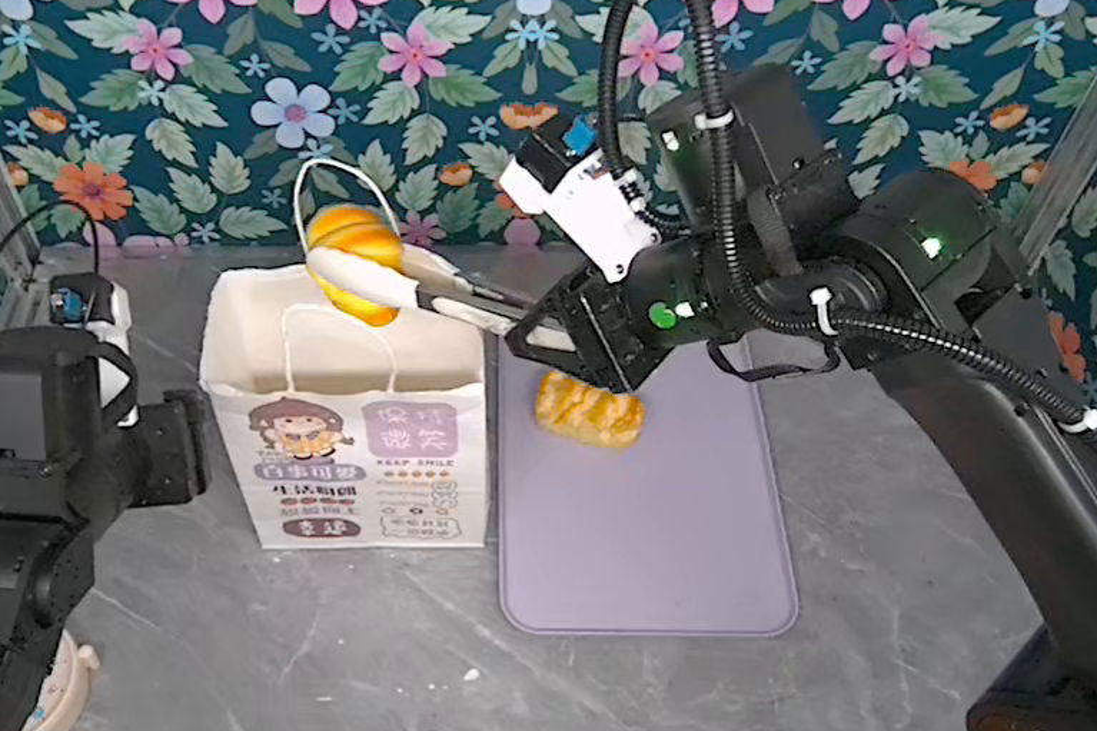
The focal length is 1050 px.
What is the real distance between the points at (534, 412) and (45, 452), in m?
0.608
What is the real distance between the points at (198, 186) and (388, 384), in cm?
54.1
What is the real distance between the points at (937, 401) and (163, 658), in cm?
71.8
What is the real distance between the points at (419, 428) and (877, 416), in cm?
53.0
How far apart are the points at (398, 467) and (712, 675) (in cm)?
33.3
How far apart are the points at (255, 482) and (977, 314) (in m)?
0.615
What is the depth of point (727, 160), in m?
0.488
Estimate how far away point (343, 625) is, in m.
0.952
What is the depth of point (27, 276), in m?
1.258
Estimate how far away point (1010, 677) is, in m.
0.531
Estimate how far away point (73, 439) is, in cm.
53.9
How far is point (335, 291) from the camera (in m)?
0.717
